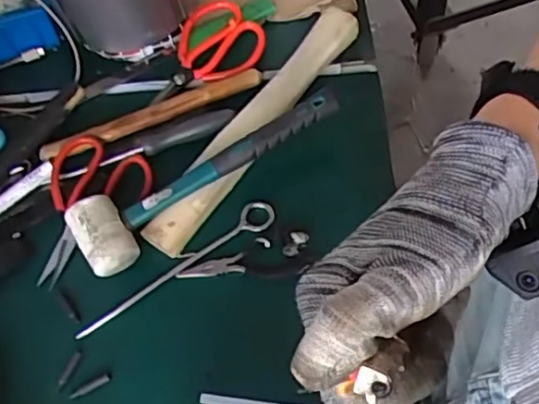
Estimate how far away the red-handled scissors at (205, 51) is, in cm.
70.8
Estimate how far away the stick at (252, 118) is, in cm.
65.6
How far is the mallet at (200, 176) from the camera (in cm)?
61.8
